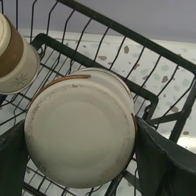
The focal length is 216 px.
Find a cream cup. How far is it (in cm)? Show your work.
Position in the image: (79, 135)
Edge pixels: (73, 73), (88, 188)
Size in the image = √((88 - 73)² + (188 - 73)²) = 116 px
Physical size ≈ 6.5 cm
Depth = focal length × physical size / size in the image = 216 × 6.5 / 116 = 12.1 cm
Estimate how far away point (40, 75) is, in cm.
48.8
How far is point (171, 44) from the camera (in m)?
0.534
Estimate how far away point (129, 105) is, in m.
0.119
